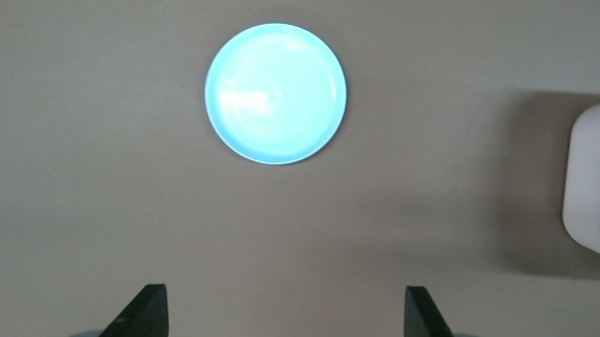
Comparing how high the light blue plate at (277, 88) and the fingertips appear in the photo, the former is higher.
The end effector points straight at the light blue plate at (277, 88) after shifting 1.4 inches left and 4.7 inches up.
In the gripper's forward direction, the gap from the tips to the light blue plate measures 15.3 inches.
